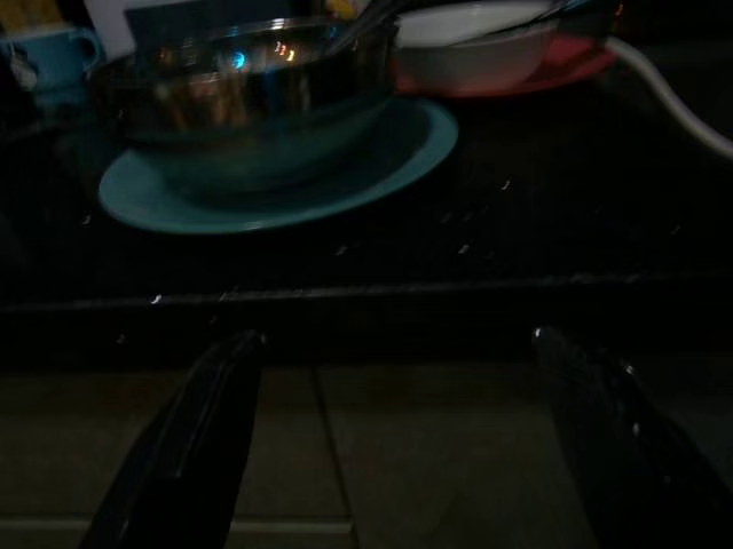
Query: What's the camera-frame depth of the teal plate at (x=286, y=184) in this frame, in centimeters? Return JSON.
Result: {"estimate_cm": 25.4}
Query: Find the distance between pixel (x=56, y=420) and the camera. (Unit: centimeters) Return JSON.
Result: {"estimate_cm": 29.1}
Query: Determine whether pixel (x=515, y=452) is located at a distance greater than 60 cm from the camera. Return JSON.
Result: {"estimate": false}
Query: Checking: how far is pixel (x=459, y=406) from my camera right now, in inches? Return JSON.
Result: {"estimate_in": 10.3}
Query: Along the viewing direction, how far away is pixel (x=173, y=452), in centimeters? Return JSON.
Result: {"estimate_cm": 6.8}
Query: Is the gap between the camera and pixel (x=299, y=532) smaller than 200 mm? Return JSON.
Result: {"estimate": false}
